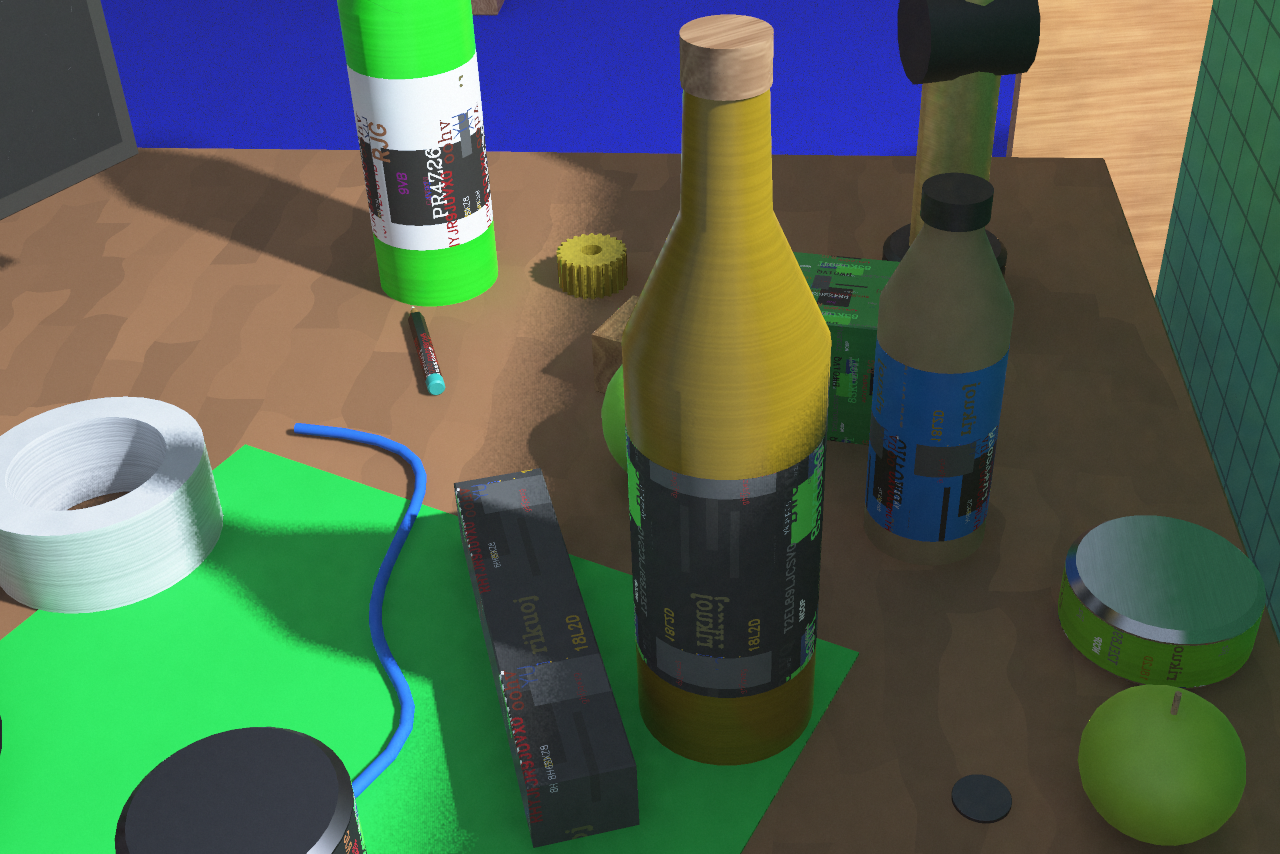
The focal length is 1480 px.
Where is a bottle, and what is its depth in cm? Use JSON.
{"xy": [938, 381], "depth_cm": 65.4}
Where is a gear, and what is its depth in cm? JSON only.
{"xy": [592, 266], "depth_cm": 91.7}
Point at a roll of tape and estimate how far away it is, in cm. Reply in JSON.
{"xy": [118, 532], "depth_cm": 68.7}
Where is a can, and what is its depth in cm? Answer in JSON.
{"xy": [1160, 601], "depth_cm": 63.9}
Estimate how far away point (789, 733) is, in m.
0.619
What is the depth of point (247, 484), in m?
0.784
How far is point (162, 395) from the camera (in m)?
0.858
